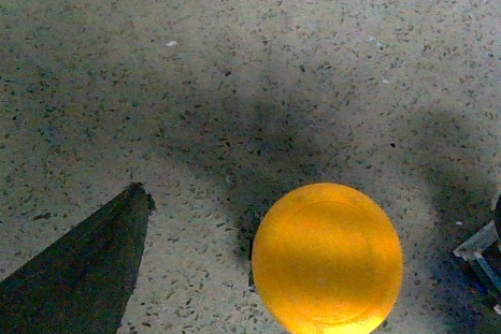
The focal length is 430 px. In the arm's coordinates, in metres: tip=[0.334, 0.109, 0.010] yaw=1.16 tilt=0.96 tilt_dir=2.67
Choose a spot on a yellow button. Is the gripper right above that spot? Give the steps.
Yellow button: pixel (326, 264)
Going straight down, the gripper lands at: (310, 208)
Error right in the picture: about 0.004 m
Error up in the picture: about -0.014 m
Picture right, in the arm's axes = (cos(yaw), sin(yaw)) = (cos(1.16), sin(1.16)) = (0.399, 0.917)
Picture up, in the arm's axes = (-sin(yaw), cos(yaw)) = (-0.917, 0.399)
Move = error right * picture right + error up * picture up = 0.004 * (0.399, 0.917) + (-0.014) * (-0.917, 0.399) = (0.014, -0.002) m
New position = tip + move = (0.334, 0.109) + (0.014, -0.002) = (0.348, 0.107) m
Distance to move = sqrt(0.014^2 + (-0.002)^2) = 0.014 m
Lined up (within 0.02 m)? 0.014 < 0.02, so yes
